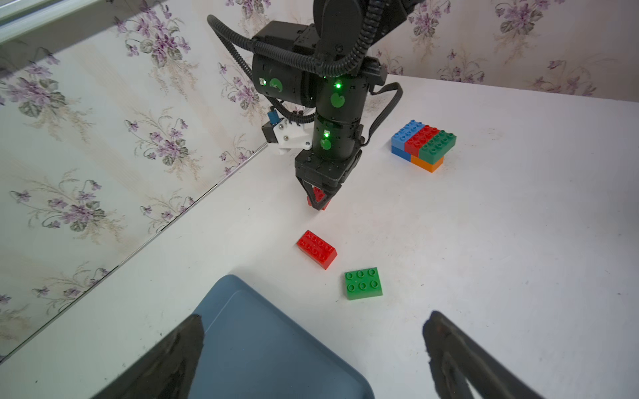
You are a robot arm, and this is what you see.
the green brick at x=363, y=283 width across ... 1.9in
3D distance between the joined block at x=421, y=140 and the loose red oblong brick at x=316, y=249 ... 10.7in
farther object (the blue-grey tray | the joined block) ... the joined block
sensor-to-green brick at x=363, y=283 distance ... 12.3in
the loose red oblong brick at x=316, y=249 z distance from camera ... 14.4in
